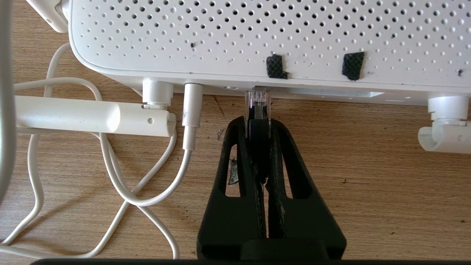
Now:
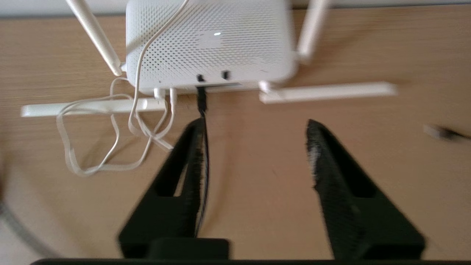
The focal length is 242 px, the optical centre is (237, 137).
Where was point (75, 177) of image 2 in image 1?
out of view
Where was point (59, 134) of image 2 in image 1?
out of view
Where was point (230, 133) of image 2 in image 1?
hidden
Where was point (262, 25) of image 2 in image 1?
out of view
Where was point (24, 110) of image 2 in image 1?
out of view
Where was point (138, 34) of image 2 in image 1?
out of view
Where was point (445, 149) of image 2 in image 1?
out of view
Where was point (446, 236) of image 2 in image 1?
out of view
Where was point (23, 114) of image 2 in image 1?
out of view
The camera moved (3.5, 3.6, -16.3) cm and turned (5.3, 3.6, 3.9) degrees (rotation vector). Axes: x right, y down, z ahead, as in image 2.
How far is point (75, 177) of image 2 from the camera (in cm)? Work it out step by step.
In image 1: out of view, so can't triangulate
Depth ~ 29.3 cm
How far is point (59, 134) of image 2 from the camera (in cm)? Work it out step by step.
In image 1: out of view, so can't triangulate
Depth ~ 29.7 cm
